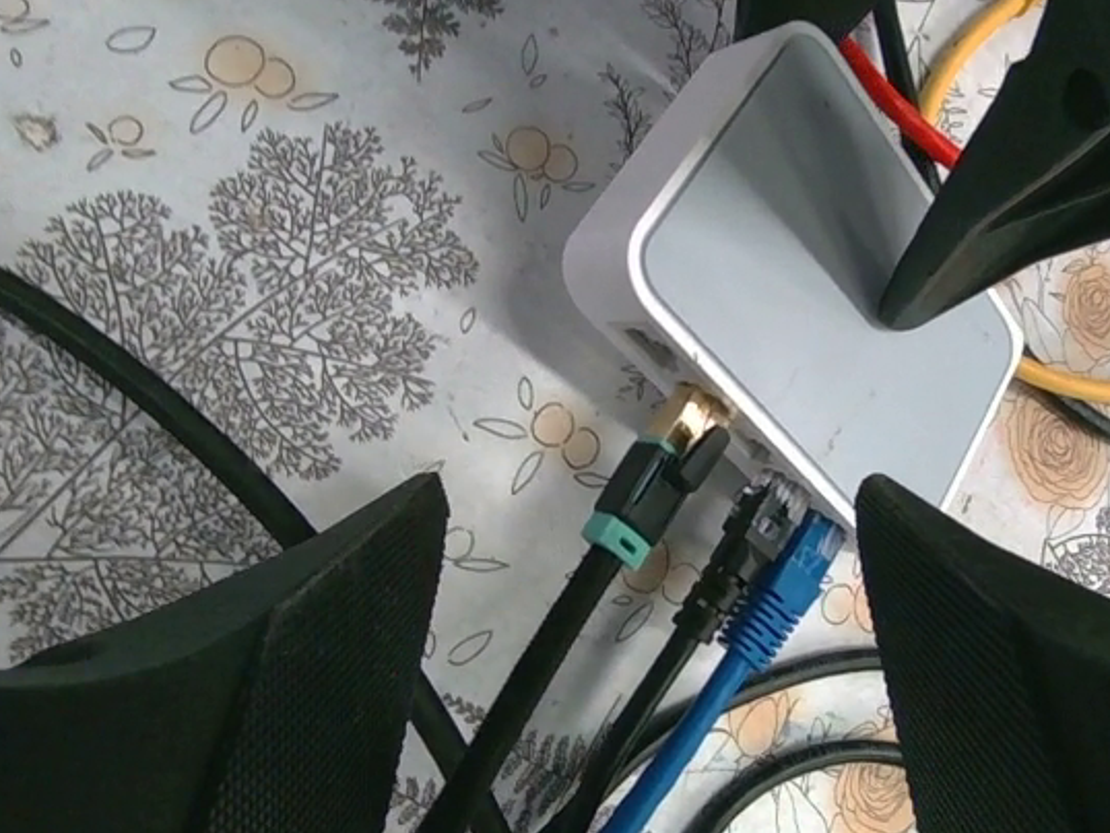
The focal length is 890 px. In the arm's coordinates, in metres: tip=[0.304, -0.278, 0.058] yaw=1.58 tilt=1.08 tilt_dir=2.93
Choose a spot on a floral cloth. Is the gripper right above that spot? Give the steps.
Floral cloth: at (271, 95)
Spot straight below the gripper: (633, 485)
Offset right in the image ≈ -0.065 m
Offset up in the image ≈ 0.077 m
Image right, in the arm's axes = (cos(yaw), sin(yaw)) = (cos(1.58), sin(1.58)) = (-0.009, 1.000)
Image up, in the arm's axes = (-sin(yaw), cos(yaw)) = (-1.000, -0.009)
Move = offset right × image right + offset up × image up = -0.065 × (-0.009, 1.000) + 0.077 × (-1.000, -0.009) = (-0.076, -0.066) m
Target = tip + move = (0.304, -0.278) + (-0.076, -0.066) = (0.228, -0.344) m
Length of the move = √((-0.076)² + (-0.066)²) = 0.101 m
Lined up (within 0.02 m)? 0.101 ≥ 0.02, so no
